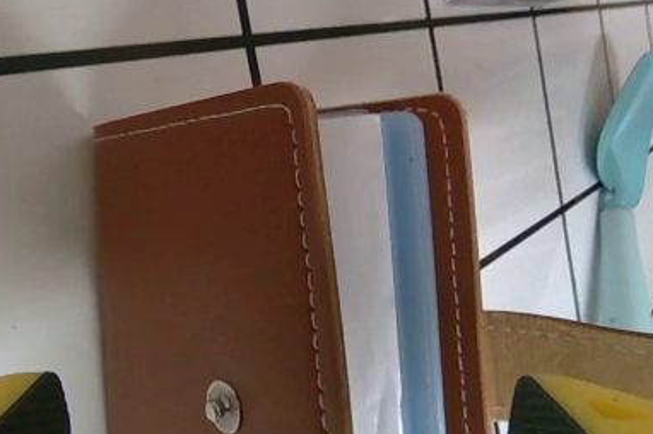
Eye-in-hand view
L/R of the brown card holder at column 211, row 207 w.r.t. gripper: Left
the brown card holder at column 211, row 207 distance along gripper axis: 3.3 centimetres
